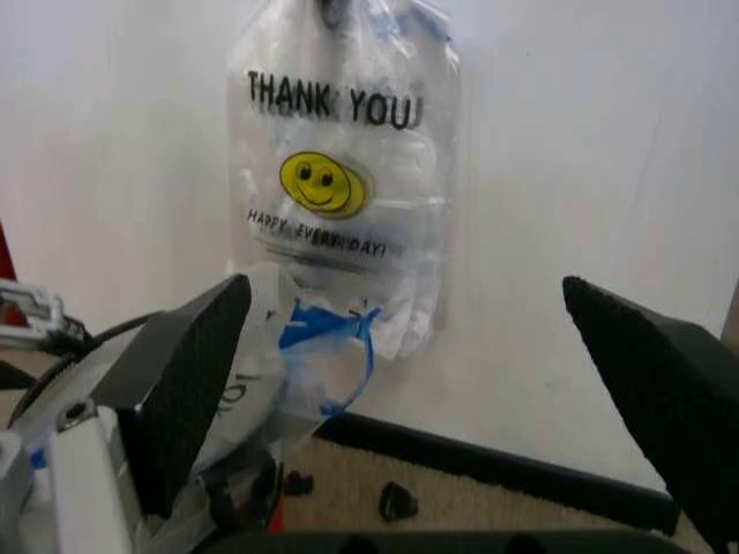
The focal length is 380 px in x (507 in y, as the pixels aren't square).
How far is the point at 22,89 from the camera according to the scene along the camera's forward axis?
0.692 m

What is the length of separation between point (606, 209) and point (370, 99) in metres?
0.316

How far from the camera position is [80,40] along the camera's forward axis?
2.064ft

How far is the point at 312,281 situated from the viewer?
1.840 ft

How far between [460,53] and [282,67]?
237mm

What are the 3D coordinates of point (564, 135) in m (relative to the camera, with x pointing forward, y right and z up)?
(0.458, 0.244, 0.133)

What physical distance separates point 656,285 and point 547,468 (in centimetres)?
25.1

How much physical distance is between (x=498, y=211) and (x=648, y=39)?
21.0 cm

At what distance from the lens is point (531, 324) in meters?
0.527

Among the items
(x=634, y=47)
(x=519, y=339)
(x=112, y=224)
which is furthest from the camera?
(x=112, y=224)

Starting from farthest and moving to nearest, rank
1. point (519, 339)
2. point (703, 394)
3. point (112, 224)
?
1. point (112, 224)
2. point (519, 339)
3. point (703, 394)

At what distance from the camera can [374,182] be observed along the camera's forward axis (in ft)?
1.664

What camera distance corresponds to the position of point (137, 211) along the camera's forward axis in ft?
2.244

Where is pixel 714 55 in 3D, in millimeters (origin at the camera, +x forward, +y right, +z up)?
(400, 375, 181)

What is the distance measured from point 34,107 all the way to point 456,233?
2.599ft

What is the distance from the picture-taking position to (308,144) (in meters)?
0.523

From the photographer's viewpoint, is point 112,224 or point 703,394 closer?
point 703,394

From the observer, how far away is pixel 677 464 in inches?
3.20

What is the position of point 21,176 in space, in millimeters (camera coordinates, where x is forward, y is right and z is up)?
(752, -698, 158)

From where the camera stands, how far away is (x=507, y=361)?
550mm

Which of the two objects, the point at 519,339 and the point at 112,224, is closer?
the point at 519,339

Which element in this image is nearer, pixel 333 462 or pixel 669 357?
pixel 669 357

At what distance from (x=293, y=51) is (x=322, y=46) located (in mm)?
43
